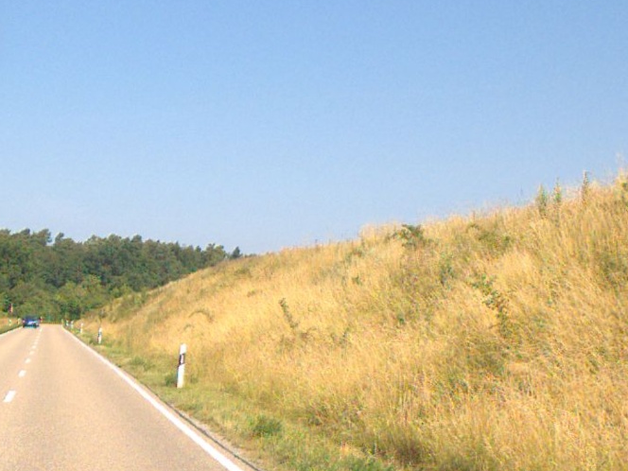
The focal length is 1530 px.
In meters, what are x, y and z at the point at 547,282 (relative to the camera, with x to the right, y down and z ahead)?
(3.46, 0.69, 23.36)

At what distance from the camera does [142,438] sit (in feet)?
64.6

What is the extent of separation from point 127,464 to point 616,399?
200 inches

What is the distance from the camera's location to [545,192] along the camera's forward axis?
33490mm

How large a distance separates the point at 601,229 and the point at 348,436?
604 centimetres

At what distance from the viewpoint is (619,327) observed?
18.2 metres

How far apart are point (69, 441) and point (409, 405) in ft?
16.2

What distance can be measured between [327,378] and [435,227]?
1615 centimetres

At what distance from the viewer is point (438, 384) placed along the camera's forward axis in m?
20.8

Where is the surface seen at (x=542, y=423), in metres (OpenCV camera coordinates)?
(1.97, 1.56, 13.47)

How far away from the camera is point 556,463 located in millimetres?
13034

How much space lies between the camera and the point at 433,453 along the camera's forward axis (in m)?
17.4

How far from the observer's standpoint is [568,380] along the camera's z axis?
14968 mm

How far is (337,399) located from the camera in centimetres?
2340

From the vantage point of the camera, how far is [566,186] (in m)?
32.5

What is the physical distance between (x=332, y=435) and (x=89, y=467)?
20.6ft

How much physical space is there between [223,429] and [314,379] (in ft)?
9.79

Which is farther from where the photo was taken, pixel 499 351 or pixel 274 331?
pixel 274 331

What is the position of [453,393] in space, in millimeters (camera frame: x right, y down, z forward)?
(1809, 1975, 20120)
